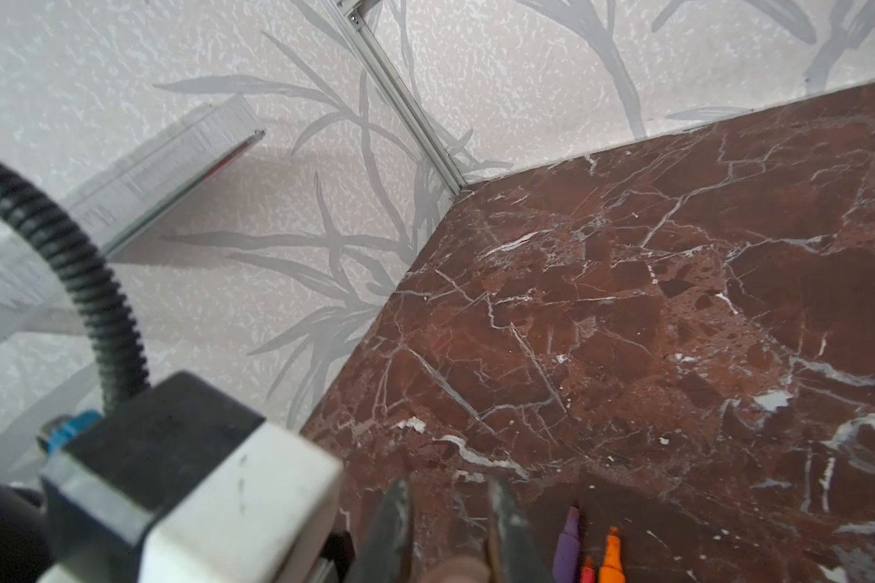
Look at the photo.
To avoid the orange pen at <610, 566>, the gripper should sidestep left.
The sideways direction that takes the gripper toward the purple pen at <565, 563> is right.
